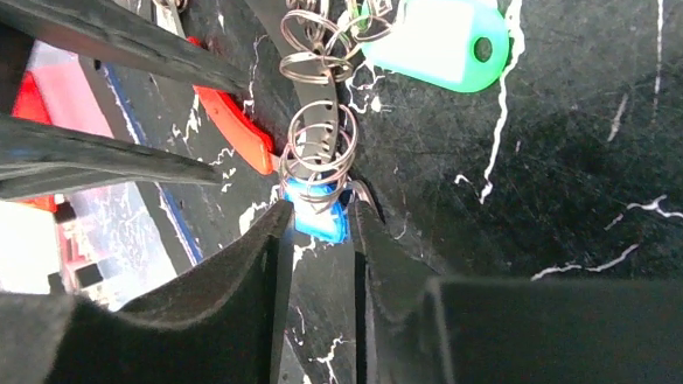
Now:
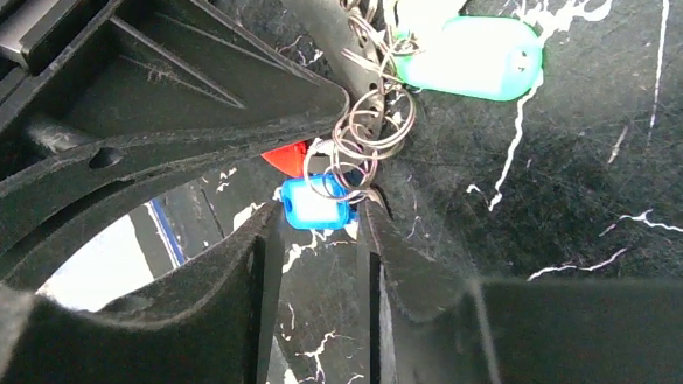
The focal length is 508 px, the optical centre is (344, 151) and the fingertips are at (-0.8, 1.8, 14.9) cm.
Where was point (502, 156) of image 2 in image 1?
[488, 140]
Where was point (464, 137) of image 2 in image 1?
[445, 120]
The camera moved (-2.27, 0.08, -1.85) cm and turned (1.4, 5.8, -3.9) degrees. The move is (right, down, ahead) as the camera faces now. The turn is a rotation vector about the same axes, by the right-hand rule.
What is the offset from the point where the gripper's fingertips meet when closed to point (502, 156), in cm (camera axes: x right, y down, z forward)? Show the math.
Same point in image 1: (488, 140)
Lens distortion: small
Corrected for the turn = (488, 140) rotated by (-1.4, -5.8, 3.9) degrees = (434, 160)
Disparity in x = 434 − 502 = -68 px
Pixels from centre = 434 − 344 = 90 px
Depth = (focal length × move right − pixels from centre × move ahead) ÷ disparity = (508 × (-2.27) − 90 × (-1.85)) ÷ (-68) = (-1153.16 − (-166.5)) ÷ (-68) = -986.66 ÷ (-68) = 14.5 cm
Right of the camera = (x − centre x) × depth ÷ focal length = (502 − 344) × 14.5 ÷ 508 = 4.5 cm
Down from the camera = (y − centre y) × depth ÷ focal length = (156 − 151) × 14.5 ÷ 508 = 0.1 cm
Offset = (right, down, depth) − fingertips = (4.5, 0.1, 14.5) − (-0.8, 1.8, 14.9) = (5.3, -1.7, -0.4) cm
Between the fingers? no
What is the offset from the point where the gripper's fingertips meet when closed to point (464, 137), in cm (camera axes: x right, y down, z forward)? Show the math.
Same point in image 1: (445, 120)
Lens distortion: small
Corrected for the turn = (445, 120) rotated by (-1.4, -5.8, 3.9) degrees = (394, 138)
Disparity in x = 394 − 464 = -70 px
Pixels from centre = 394 − 344 = 50 px
Depth = (focal length × move right − pixels from centre × move ahead) ÷ disparity = (508 × (-2.27) − 50 × (-1.85)) ÷ (-70) = (-1153.16 − (-92.5)) ÷ (-70) = -1060.66 ÷ (-70) = 15.2 cm
Right of the camera = (x − centre x) × depth ÷ focal length = (464 − 344) × 15.2 ÷ 508 = 3.6 cm
Down from the camera = (y − centre y) × depth ÷ focal length = (137 − 151) × 15.2 ÷ 508 = -0.4 cm
Offset = (right, down, depth) − fingertips = (3.6, -0.4, 15.2) − (-0.8, 1.8, 14.9) = (4.4, -2.2, 0.3) cm
Between the fingers? no
